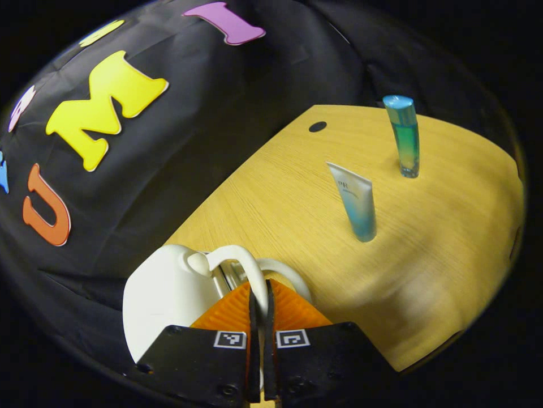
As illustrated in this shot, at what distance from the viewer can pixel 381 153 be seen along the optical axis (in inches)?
10.86

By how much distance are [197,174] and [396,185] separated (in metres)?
0.48

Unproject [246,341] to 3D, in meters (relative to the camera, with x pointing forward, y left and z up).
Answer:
(0.057, 0.010, -0.070)

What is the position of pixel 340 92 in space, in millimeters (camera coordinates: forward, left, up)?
(528, -272, 489)

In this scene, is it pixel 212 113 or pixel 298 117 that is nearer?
pixel 212 113

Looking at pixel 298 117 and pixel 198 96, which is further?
pixel 298 117

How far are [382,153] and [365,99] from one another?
0.52 metres

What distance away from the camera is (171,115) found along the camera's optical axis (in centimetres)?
35.8

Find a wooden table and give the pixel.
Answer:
(427,260)

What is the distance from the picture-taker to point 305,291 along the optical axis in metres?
0.16

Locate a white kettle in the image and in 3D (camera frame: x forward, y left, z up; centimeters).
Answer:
(167, 294), at (12.7, 9.6, -9.7)

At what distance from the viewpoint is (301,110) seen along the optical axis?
1.737 feet

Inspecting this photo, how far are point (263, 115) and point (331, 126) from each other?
0.21 m

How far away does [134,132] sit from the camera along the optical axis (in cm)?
32.9

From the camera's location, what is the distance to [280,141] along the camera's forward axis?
49.5 centimetres

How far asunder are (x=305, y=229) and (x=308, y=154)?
0.684 ft

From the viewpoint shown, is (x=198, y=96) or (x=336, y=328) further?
(x=198, y=96)

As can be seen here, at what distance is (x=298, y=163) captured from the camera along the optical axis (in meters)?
0.39

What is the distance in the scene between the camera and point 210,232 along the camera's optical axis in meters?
0.41
